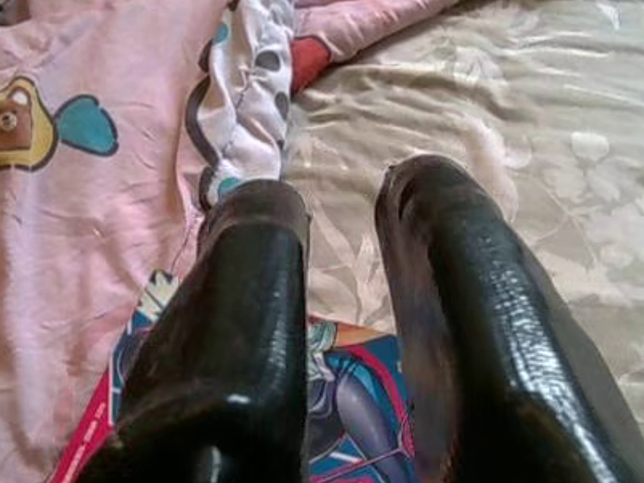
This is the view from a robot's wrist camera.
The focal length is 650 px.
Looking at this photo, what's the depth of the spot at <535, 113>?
0.507 meters or so.
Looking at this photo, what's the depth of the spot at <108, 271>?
0.402 meters or so.
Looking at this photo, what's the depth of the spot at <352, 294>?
0.411 meters or so.
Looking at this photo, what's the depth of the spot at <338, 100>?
0.525 meters or so.
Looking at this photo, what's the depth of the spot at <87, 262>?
0.402 meters or so.
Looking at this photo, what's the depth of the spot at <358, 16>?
0.549 meters or so.
